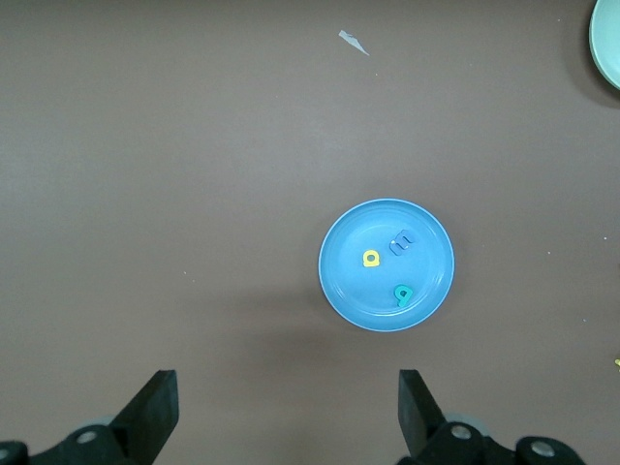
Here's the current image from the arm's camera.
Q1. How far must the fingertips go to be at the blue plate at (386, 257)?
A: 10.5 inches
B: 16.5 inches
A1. B: 16.5 inches

